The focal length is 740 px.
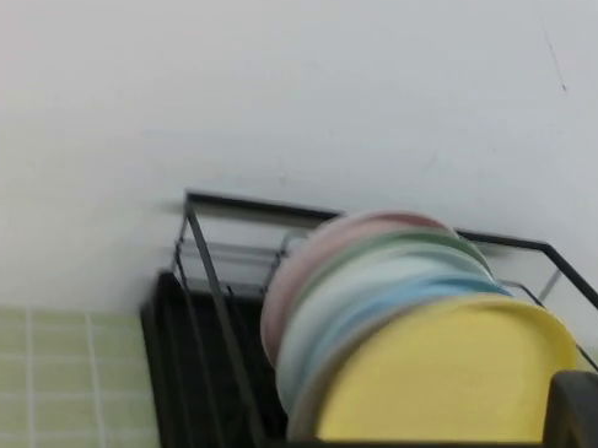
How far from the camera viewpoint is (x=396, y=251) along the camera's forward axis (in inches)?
21.71

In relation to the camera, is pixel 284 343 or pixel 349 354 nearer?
pixel 349 354

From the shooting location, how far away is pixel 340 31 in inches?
26.32

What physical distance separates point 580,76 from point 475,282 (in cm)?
35.9

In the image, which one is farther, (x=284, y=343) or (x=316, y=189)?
(x=316, y=189)

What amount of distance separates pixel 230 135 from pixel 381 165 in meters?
0.164

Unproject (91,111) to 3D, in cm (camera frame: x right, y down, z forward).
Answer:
(-17.4, -9.5, 63.2)

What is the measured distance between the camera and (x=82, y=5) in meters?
0.589

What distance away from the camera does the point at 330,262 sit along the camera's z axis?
0.554 metres

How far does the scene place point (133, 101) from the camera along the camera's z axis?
0.640 metres

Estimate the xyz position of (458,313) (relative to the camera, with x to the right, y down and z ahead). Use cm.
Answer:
(10.7, 6.0, 49.2)

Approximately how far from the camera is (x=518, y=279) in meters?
0.895

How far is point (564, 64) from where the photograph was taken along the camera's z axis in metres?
0.763

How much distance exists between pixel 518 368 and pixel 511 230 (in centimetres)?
35.2

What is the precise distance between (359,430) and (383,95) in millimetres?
350

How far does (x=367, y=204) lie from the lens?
2.537ft

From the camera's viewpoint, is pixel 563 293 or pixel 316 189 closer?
pixel 316 189
